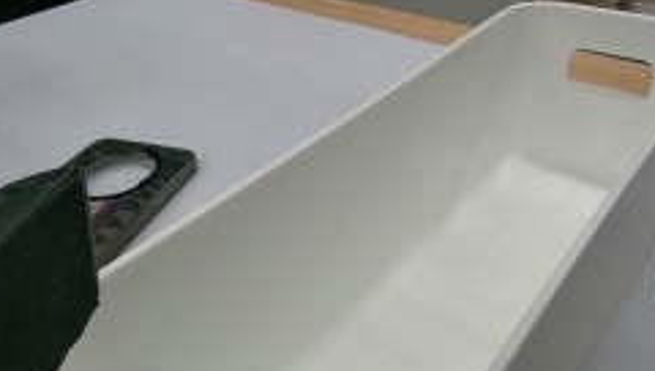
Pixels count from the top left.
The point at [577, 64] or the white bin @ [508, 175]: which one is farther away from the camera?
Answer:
point at [577, 64]
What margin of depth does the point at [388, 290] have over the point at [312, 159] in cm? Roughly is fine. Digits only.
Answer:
6
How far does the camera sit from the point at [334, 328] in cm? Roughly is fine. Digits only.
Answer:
25
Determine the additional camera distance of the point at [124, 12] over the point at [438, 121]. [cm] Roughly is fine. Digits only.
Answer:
37
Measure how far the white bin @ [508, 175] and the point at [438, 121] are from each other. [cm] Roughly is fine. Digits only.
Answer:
8
